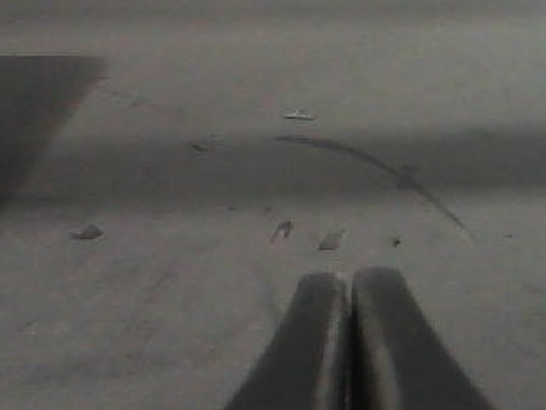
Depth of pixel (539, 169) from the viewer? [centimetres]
54.1
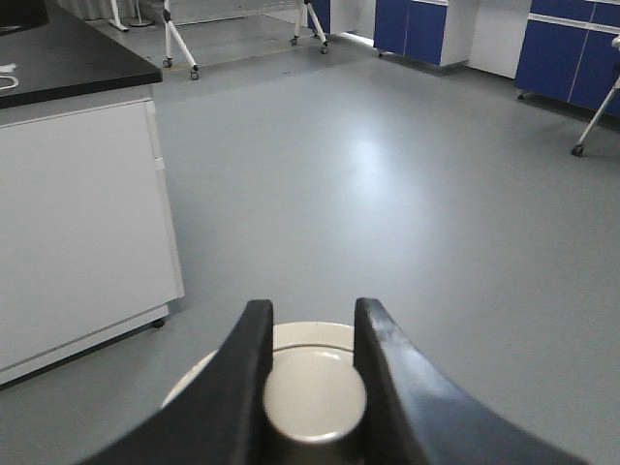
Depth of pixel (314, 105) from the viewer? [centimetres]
330.9
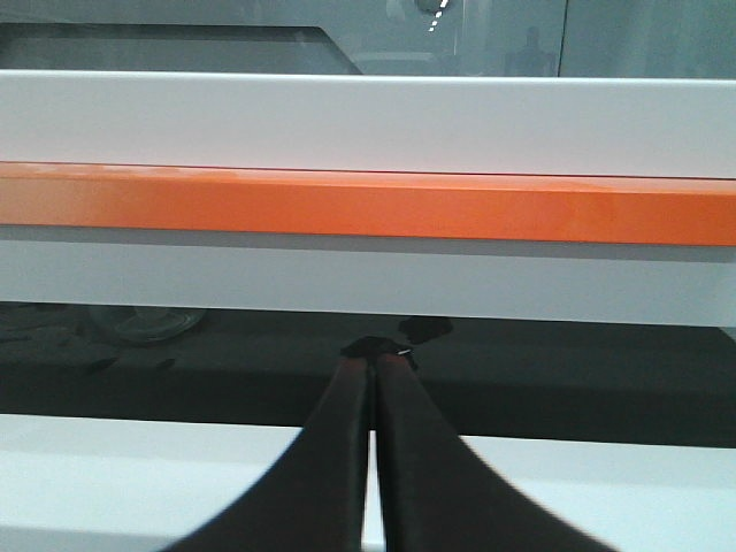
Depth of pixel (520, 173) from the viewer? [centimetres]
22.9
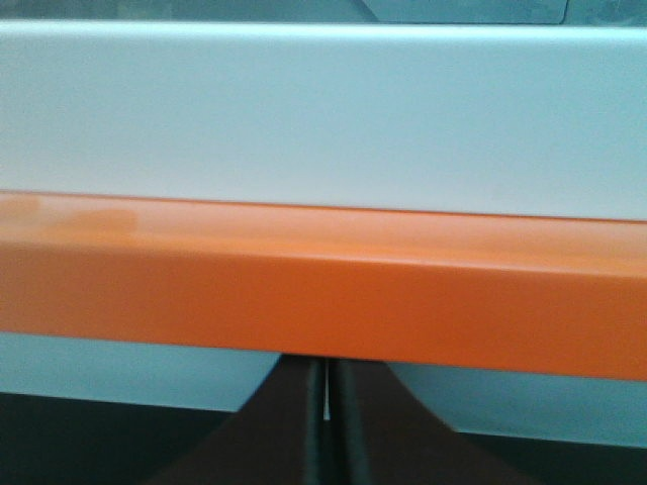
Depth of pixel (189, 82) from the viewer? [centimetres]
10.6
